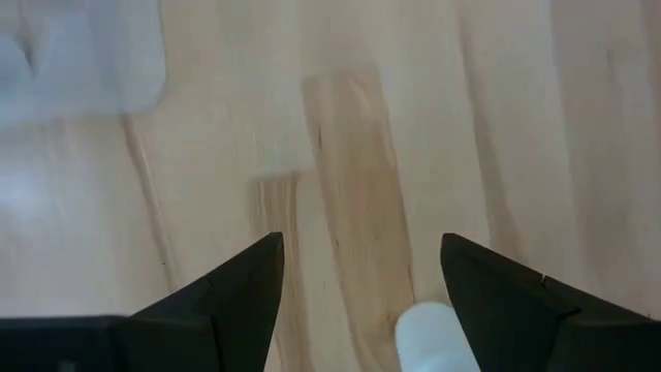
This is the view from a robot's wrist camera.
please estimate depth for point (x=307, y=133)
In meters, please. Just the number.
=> 0.188
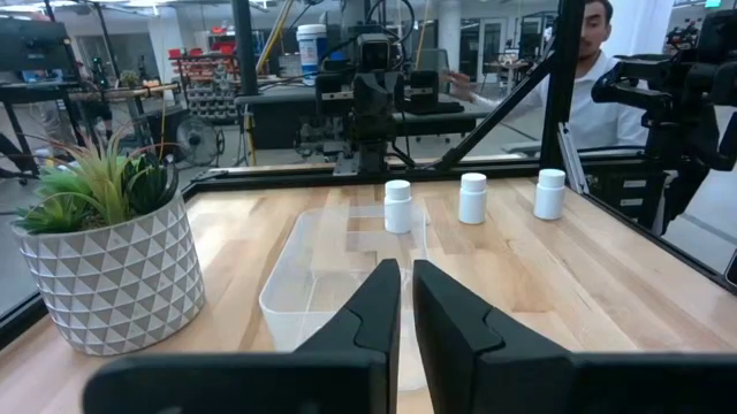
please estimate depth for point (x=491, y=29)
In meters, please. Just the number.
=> 3.835
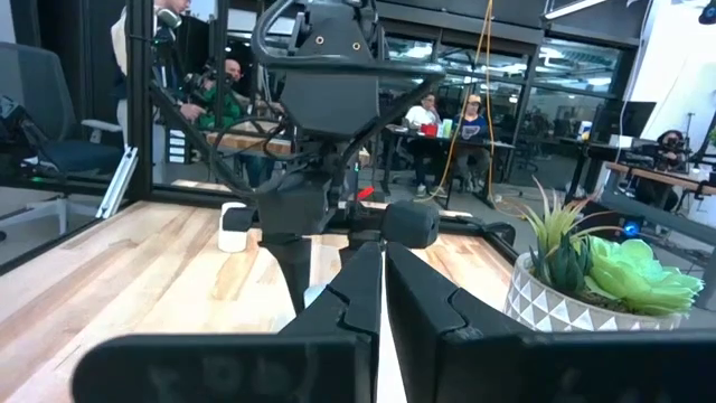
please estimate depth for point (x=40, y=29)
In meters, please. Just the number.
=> 3.017
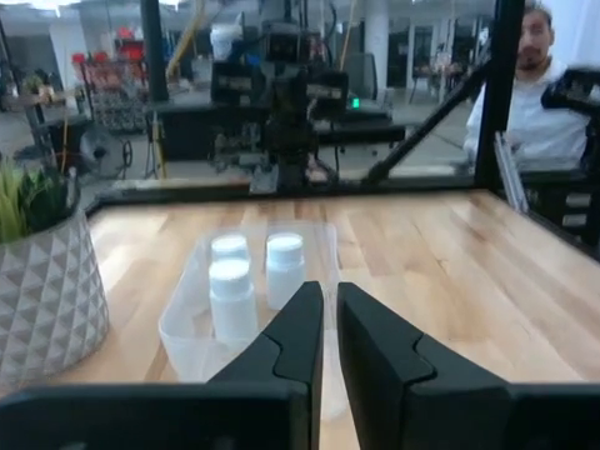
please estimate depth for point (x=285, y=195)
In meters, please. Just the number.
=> 0.754
